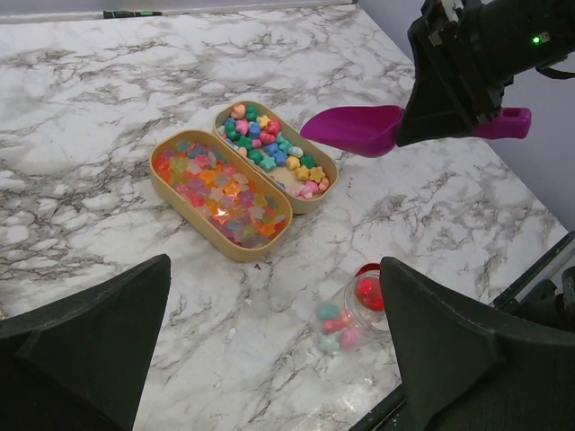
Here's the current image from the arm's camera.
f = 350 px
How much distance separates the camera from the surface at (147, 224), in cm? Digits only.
42.7

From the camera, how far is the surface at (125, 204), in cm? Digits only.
43.0

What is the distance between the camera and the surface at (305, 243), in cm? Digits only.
48.2

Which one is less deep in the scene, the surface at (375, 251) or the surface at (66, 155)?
surface at (66, 155)

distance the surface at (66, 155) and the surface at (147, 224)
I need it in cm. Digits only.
13.8

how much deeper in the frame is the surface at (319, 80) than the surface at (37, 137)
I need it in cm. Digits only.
23.4

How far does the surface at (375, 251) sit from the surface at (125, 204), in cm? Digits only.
34.2

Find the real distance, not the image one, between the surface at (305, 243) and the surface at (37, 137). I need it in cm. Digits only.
36.9

